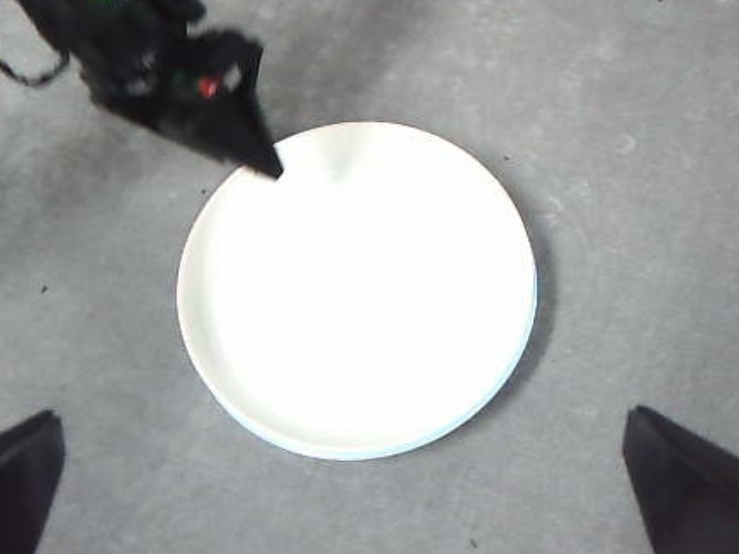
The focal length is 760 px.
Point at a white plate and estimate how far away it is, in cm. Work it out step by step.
Pixel: (357, 289)
Endpoints: (213, 391), (504, 191)
Apparent size = √((504 - 213)² + (391 - 191)²) = 353 px
Physical size ≈ 20.1 cm
Distance from the camera = focal length × physical size / apparent size = 760 × 20.1 / 353 = 43.3 cm
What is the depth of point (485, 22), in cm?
55.3
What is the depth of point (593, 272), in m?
0.44
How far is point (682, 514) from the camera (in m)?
0.10
